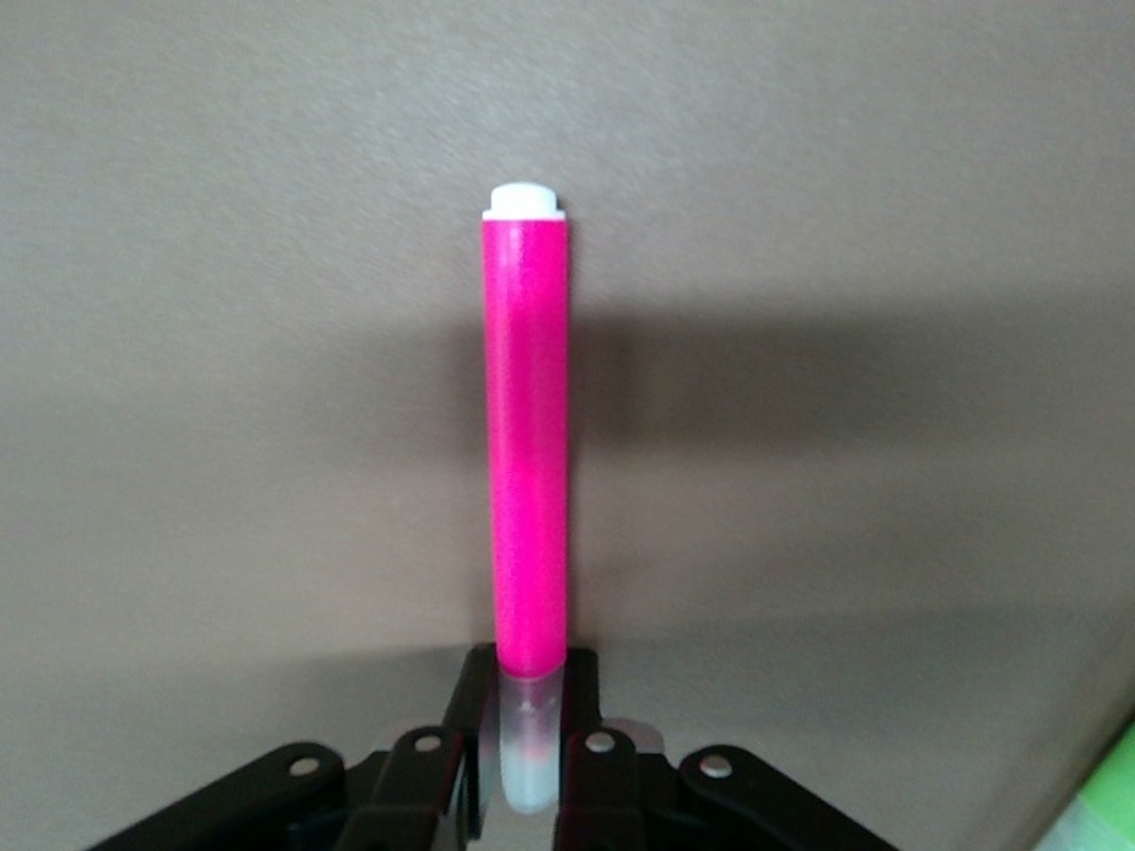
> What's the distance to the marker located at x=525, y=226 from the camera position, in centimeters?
11.5cm.
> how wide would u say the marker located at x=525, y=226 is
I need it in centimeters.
1.4cm.
